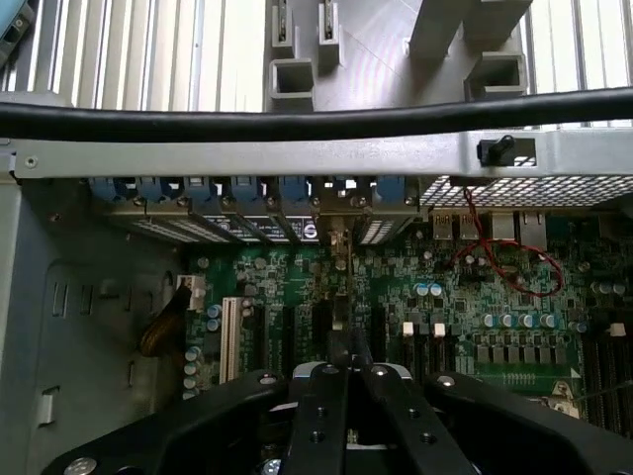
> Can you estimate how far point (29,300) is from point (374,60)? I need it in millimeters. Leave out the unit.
285
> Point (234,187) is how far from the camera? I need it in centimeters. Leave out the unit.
16.4
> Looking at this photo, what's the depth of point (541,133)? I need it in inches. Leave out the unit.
5.2
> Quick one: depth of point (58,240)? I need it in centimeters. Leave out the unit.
15.9
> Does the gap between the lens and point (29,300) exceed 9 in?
No
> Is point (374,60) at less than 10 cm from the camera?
No
